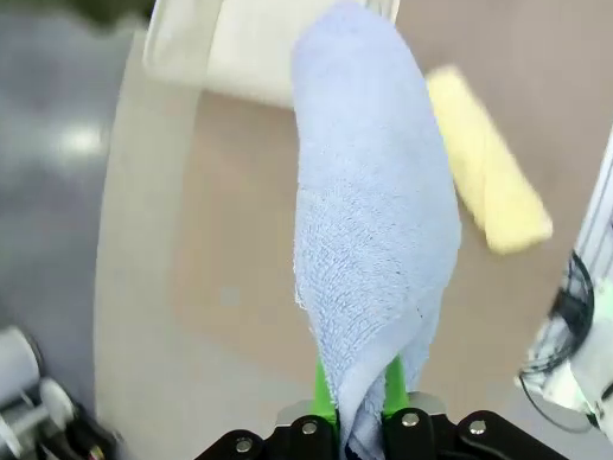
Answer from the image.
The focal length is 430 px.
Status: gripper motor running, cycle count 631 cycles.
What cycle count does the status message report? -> The status message reports a count of 631 cycles.
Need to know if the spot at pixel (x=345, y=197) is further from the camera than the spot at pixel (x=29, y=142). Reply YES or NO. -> NO
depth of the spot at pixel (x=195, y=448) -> approx. 203.0 cm
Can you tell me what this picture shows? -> A black gripper with green fingertips holds a light blue towel above a brownish table, with a yellow rolled cloth and a white container nearby.
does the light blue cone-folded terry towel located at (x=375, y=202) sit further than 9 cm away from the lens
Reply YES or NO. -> YES
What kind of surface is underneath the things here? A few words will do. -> A brownish-beige tabletop
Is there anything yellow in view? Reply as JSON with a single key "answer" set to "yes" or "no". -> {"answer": "yes"}
